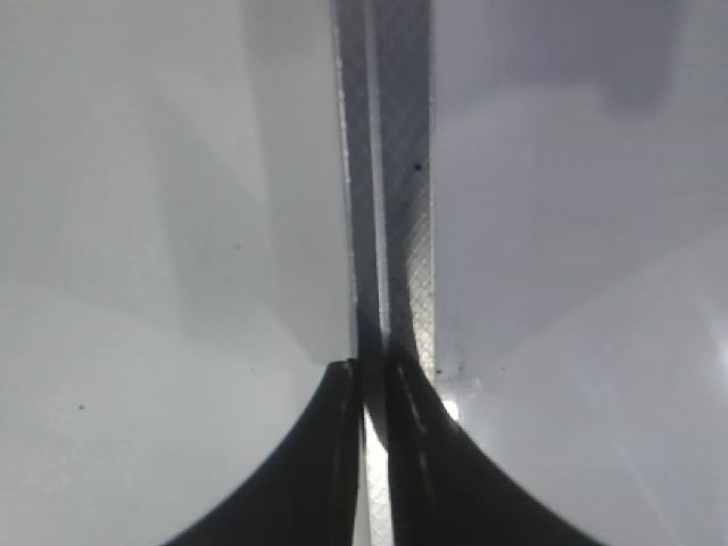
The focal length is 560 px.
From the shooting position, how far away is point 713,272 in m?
0.133

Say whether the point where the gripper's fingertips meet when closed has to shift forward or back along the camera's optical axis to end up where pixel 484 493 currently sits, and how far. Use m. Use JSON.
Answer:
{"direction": "back", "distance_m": 0.049}

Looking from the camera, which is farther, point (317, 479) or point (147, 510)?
point (147, 510)

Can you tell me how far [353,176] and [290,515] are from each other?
0.223ft

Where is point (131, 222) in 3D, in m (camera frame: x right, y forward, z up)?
(-0.050, 0.120, 0.007)

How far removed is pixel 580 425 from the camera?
0.484 ft

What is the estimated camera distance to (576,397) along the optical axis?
0.473 ft

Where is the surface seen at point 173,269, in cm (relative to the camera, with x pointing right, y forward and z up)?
(-4.2, 12.4, -0.3)

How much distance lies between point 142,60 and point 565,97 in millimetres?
85

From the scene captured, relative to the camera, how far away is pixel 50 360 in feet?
0.426

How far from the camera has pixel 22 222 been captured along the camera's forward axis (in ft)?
0.389

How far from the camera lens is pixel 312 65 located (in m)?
0.112

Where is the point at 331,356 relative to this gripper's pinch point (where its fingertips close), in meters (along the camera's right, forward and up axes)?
(-0.010, 0.015, 0.007)

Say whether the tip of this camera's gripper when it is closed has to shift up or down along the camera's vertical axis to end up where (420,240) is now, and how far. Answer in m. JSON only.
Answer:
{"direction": "up", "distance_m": 0.035}

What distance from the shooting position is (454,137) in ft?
0.383

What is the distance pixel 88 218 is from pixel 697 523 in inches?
7.20

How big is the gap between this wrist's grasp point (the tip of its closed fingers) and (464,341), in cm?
2.8

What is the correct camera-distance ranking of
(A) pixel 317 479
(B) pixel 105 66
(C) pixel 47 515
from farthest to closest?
1. (C) pixel 47 515
2. (B) pixel 105 66
3. (A) pixel 317 479

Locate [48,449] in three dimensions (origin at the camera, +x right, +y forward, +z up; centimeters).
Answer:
(-7.7, 13.8, -4.8)

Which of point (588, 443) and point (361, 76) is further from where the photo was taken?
point (588, 443)

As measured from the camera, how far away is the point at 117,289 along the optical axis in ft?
0.411

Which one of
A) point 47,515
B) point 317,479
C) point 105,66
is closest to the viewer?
point 317,479

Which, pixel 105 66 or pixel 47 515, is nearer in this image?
pixel 105 66

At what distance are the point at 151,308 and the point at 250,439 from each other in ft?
0.138

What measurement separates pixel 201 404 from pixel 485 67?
0.101 m

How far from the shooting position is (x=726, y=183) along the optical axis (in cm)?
12.6

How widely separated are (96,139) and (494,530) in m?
0.101
